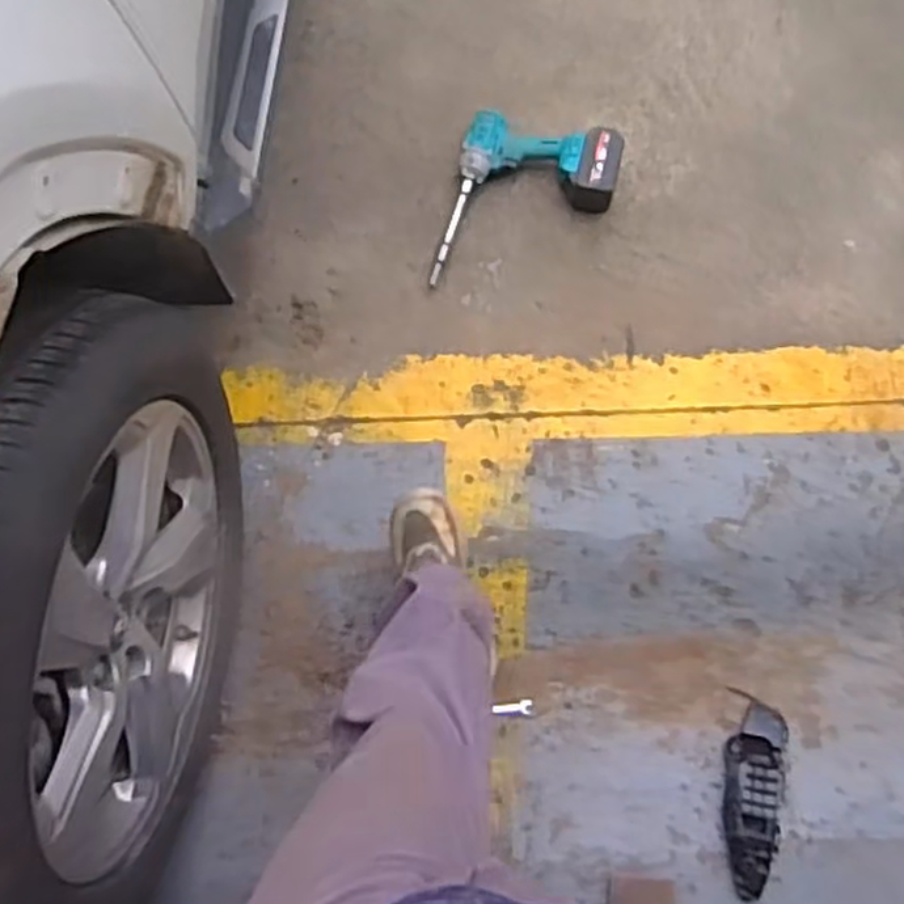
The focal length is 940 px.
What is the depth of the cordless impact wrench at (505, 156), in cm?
150.6
